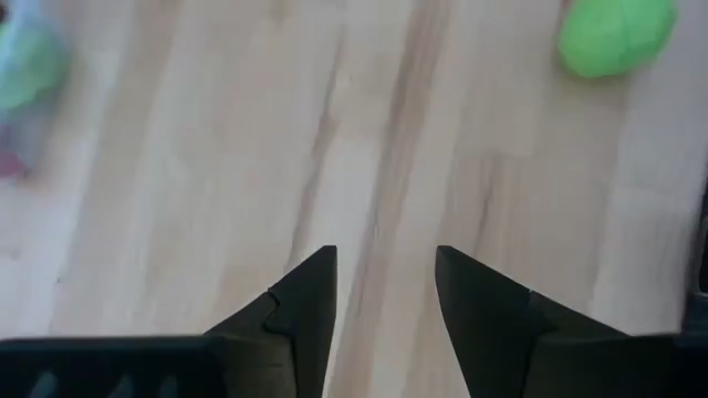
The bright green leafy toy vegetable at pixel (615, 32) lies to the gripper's right.
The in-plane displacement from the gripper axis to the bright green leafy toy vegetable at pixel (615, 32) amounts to 0.124 m right and 0.076 m up.
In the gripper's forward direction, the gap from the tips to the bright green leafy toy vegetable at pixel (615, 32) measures 0.107 m.
